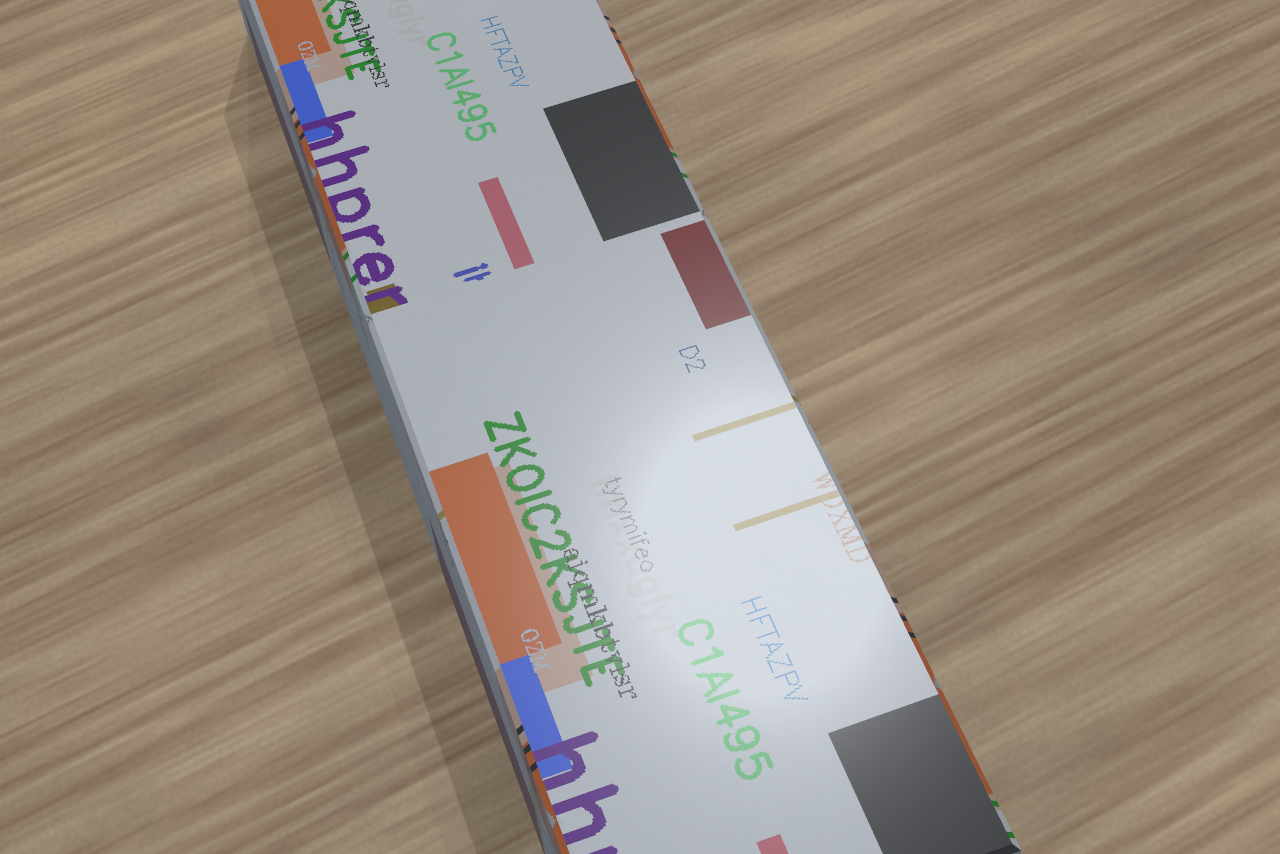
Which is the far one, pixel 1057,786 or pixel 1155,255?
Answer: Pixel 1155,255
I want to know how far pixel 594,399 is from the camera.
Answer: Roughly 28.5 cm
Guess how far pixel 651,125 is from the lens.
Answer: Roughly 31.1 cm
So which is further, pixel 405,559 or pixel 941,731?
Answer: Pixel 405,559
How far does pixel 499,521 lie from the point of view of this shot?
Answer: Roughly 27.6 cm
